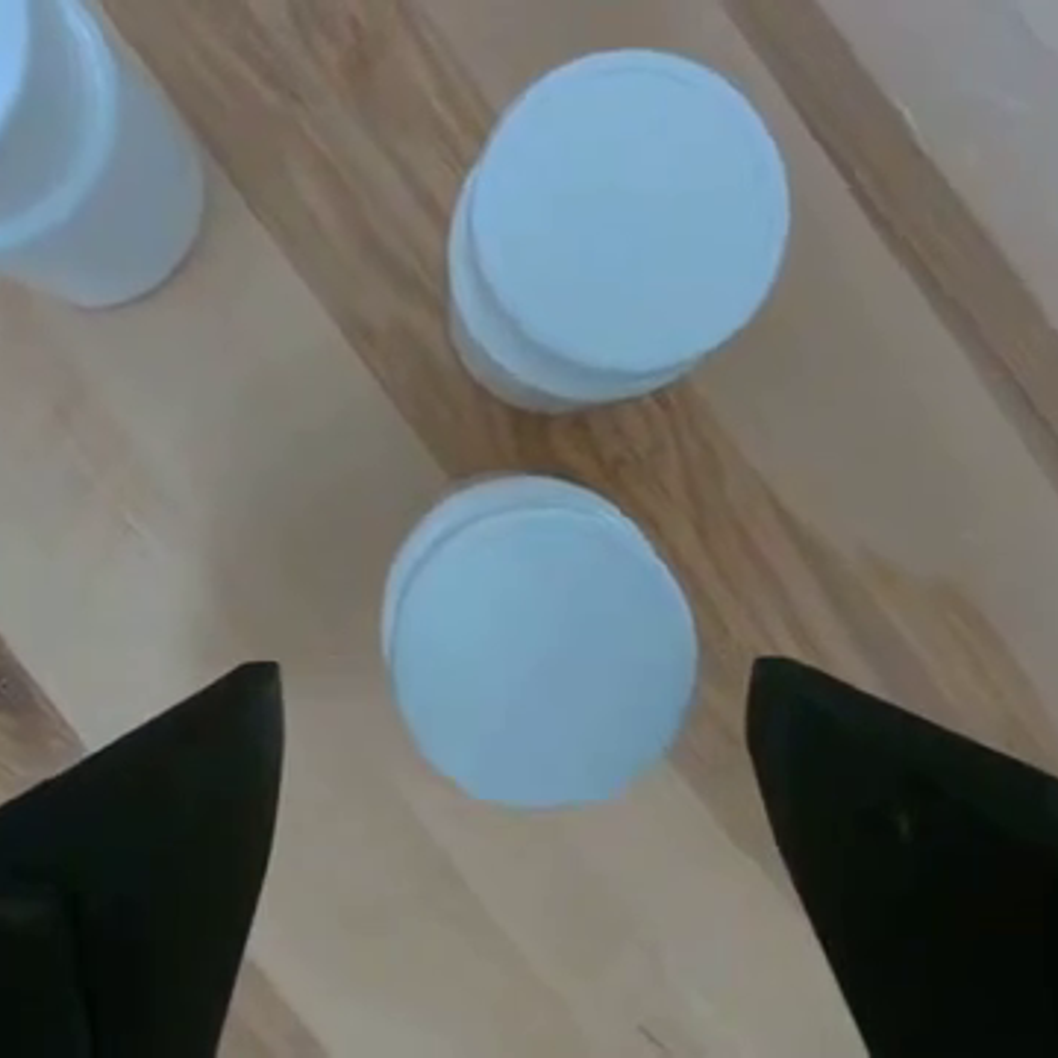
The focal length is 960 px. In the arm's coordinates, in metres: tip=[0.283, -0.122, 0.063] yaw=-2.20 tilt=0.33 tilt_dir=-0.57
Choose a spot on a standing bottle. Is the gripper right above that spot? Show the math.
Standing bottle: at (539, 648)
Going straight down, the gripper lands at: (527, 703)
Offset right in the image ≈ 0.002 m
Offset up in the image ≈ 0.006 m
Image right, in the arm's axes = (cos(yaw), sin(yaw)) = (cos(-2.20), sin(-2.20)) = (-0.589, -0.808)
Image up, in the arm's axes = (-sin(yaw), cos(yaw)) = (0.808, -0.589)
Move = offset right * image right + offset up * image up = 0.002 * (-0.589, -0.808) + 0.006 * (0.808, -0.589) = (0.004, -0.005) m
Goal = tip + move = (0.283, -0.122) + (0.004, -0.005) = (0.287, -0.127) m
Length of the move = sqrt(0.004^2 + (-0.005)^2) = 0.006 m
Lined up (within 0.02 m)? 0.006 < 0.02, so yes
